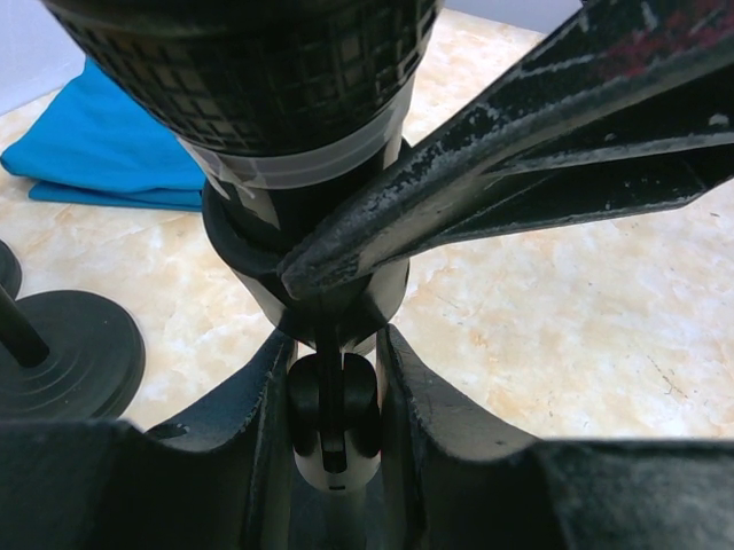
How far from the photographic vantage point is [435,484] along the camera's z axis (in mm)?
63

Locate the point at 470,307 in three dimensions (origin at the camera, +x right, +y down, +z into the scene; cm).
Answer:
(7.1, 2.3, 34.7)

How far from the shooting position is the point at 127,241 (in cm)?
36.5

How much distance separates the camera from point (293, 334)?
0.11 meters

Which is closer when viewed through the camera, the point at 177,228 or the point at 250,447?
the point at 250,447

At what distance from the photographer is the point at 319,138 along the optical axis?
0.07 meters

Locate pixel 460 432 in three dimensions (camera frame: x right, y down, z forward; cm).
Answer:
(1.4, 2.4, 7.8)

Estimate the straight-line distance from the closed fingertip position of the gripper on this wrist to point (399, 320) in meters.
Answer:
0.19

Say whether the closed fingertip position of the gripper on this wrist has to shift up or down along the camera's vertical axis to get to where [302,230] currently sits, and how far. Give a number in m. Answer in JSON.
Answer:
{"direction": "up", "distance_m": 0.027}

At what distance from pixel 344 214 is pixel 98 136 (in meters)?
0.42

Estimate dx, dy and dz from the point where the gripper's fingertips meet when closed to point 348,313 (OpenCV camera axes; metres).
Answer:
(0.005, -0.011, -0.044)

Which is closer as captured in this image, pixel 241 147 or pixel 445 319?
pixel 241 147

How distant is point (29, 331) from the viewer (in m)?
0.26

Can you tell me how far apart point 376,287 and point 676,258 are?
0.38 meters

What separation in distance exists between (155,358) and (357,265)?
26.0cm

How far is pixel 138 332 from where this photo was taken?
30.5cm

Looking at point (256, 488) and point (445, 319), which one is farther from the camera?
point (445, 319)

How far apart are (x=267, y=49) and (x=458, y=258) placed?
1.108 ft

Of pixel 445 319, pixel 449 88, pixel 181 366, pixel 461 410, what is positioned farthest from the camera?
pixel 449 88

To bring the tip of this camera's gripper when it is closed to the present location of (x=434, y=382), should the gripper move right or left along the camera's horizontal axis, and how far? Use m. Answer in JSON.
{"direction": "right", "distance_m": 0.023}

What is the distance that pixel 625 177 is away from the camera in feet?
0.31

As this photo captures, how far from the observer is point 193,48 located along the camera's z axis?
0.05 metres

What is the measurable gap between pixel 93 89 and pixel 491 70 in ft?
1.43

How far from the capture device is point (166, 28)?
4.8 centimetres

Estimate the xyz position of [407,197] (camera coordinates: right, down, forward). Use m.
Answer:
(0.005, -0.010, 0.066)

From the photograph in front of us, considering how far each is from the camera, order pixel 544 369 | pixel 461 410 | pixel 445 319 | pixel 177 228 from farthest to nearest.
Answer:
pixel 177 228, pixel 445 319, pixel 544 369, pixel 461 410

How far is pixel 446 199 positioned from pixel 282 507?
0.07 metres
